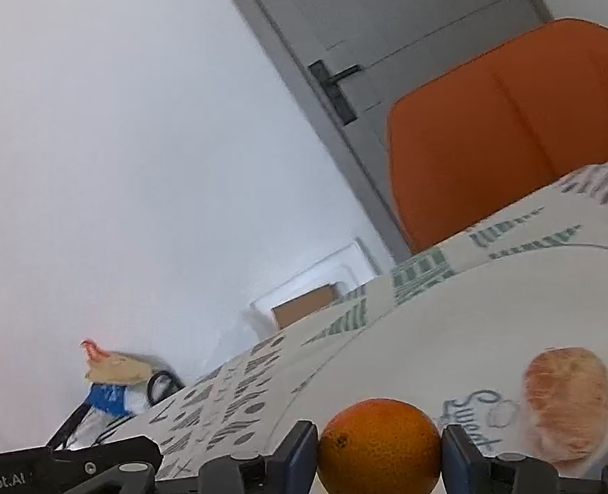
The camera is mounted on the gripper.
Q1. How far into the scene is the round orange citrus fruit seen at <378, 457>, counting from the camera?
A: 0.116 metres
B: 0.049 metres
C: 0.076 metres
A1. A

Q2. Determine the distance from the surface at <491, 219> to the round orange citrus fruit seen at <378, 457>.
A: 0.415 metres
B: 0.207 metres
A2. A

Q3. hey which is further back, the surface at <294, 195> or the surface at <489, 361>
A: the surface at <489, 361>
B: the surface at <294, 195>
A3. B

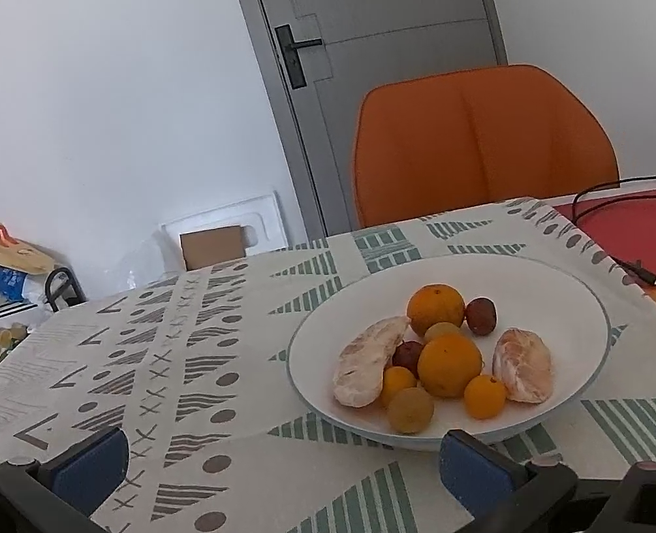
Q4. How far into the scene is the surface at <413, 43>, counting from the camera?
A: 0.384 metres
B: 0.787 metres
C: 1.611 metres
D: 3.299 metres
A4. C

Q5. Determine the distance from the white plate seen at <568, 300> to the surface at <51, 211>.
A: 6.470 metres
B: 3.581 metres
C: 1.982 metres
A5. C

Q6. hey which is further back, the white plate seen at <568, 300> or the surface at <217, 66>
A: the white plate seen at <568, 300>
B: the surface at <217, 66>
A6. B

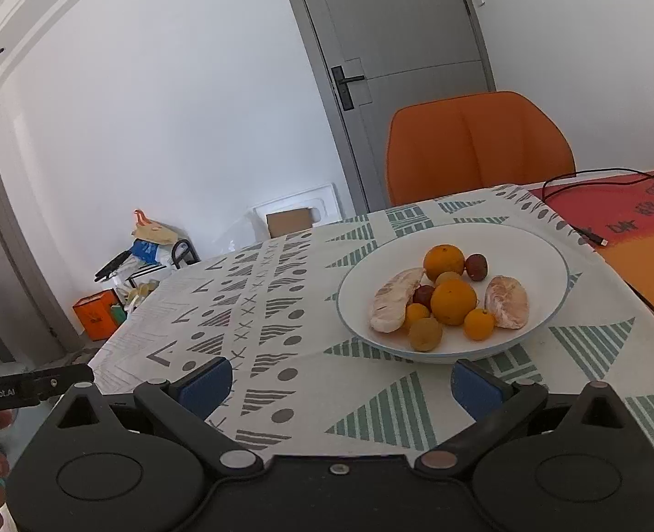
Q7. How far into the scene is the surface at <253, 13>, counting from the camera?
A: 2.998 metres
B: 1.386 metres
A7. B

Q8. Determine the distance from the fruits seen at <452, 297> to the white plate seen at <541, 251>.
A: 0.061 metres
B: 0.107 metres
A8. B

Q9. hey which is further back, the fruits seen at <452, 297> or the chair seen at <477, 145>
A: the fruits
B: the chair
A9. B

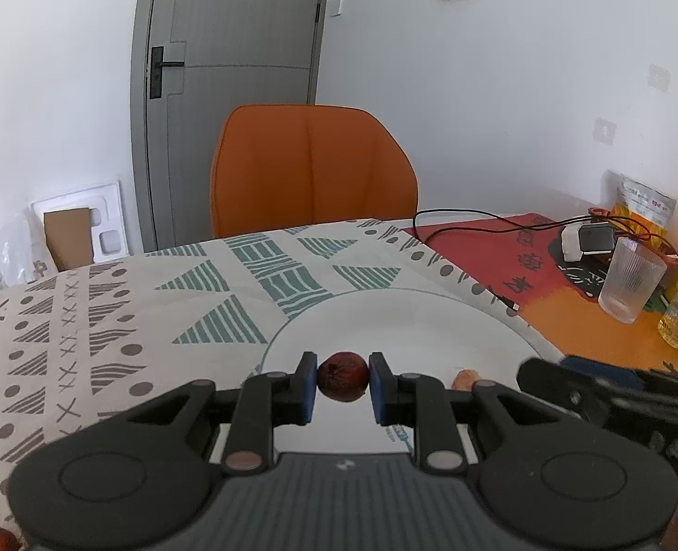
Q10. How far into the scene is the white plate seen at <394, 313>, counting from the camera?
A: 0.599 metres
B: 0.278 metres
A10. B

Q11. Determine the distance from the surface at <609, 92> to the patterned tablecloth seen at <118, 322>.
A: 0.944 metres
B: 1.728 metres
A11. A

Q12. hey which is further back, the small dark red fruit seen at <342, 376> or the orange chair seen at <312, 170>
A: the orange chair
B: the small dark red fruit
A12. A

